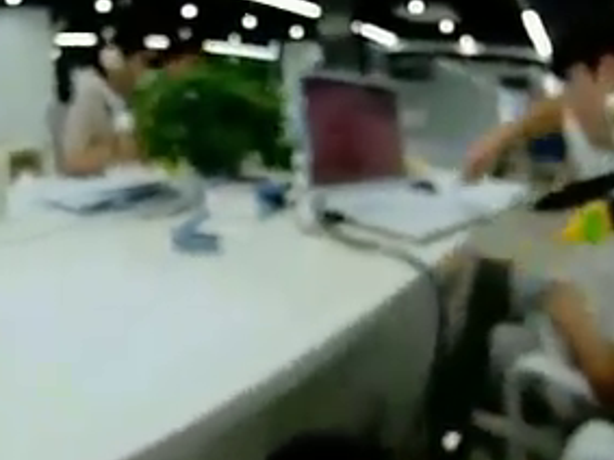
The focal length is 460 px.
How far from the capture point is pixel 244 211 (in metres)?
0.798

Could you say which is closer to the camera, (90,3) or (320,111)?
(320,111)

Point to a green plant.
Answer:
(209, 111)

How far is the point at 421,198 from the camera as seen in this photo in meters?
1.014

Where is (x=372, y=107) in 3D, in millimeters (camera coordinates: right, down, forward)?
(153, -268, 1001)

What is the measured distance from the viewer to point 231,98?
0.810 metres

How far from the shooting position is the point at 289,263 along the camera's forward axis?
0.591m

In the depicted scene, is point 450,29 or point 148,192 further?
point 450,29

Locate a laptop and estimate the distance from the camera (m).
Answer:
(361, 139), 0.969 m

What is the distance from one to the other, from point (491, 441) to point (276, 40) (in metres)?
5.969

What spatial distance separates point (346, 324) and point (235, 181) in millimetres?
476

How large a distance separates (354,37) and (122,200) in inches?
65.11

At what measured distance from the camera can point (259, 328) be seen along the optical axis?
1.351 ft

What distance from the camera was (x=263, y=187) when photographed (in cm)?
81.4

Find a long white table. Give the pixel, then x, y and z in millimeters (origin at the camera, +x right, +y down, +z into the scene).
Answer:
(46,346), at (-220, 99, 343)

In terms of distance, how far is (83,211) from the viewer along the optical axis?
818mm

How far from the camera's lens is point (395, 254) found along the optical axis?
0.647 metres

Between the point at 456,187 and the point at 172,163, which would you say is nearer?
the point at 172,163

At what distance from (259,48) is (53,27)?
267.7 centimetres

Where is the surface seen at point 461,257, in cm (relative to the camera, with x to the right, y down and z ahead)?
(26.1, 3.9, 74.6)
